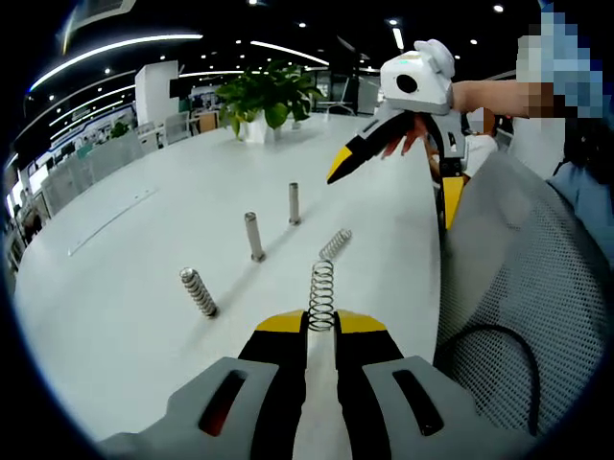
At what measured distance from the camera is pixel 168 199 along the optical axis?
334 millimetres

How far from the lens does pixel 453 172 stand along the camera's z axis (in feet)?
0.500

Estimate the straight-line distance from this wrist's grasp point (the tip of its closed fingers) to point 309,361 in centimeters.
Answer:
5.1

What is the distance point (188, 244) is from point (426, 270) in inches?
11.87

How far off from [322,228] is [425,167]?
17.51 inches

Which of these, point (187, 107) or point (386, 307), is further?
point (187, 107)

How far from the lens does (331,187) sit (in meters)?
0.374

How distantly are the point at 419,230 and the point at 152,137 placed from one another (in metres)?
3.197

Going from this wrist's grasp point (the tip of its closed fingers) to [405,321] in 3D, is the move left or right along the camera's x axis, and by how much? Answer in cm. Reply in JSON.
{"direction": "right", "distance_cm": 7.9}

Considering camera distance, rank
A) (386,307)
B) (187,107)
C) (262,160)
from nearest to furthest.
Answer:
(386,307)
(262,160)
(187,107)

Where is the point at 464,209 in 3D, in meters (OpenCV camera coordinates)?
(0.223, -0.022, 0.243)

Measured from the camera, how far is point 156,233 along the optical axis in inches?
9.78

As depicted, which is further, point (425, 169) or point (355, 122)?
point (355, 122)

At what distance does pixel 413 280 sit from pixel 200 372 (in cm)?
22.5

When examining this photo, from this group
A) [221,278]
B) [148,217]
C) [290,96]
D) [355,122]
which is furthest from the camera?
[355,122]

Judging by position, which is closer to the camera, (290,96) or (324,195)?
(324,195)

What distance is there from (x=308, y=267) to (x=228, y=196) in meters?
0.216

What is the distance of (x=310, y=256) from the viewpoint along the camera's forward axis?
0.749 feet

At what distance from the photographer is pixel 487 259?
17.0cm

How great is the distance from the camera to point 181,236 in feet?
0.810

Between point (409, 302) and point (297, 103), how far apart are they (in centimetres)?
68.6

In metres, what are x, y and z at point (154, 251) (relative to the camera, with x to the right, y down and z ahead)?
(-0.223, 0.039, 0.217)

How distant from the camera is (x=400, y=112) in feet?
0.648

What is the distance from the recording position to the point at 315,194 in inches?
13.79

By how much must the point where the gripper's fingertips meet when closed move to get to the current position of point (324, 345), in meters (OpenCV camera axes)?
(0.004, 0.040, 0.027)

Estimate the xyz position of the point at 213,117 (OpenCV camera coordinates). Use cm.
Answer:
(-205.5, -215.7, 332.8)

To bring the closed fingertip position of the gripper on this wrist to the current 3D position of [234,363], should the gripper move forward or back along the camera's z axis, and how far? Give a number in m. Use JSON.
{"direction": "back", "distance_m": 0.061}
